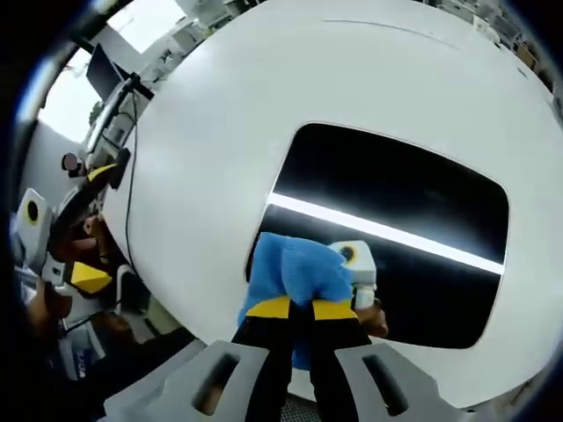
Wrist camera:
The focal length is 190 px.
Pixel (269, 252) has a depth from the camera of 4.7 inches.
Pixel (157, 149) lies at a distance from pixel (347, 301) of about 13.9 inches.
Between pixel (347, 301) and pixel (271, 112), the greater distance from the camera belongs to pixel (271, 112).
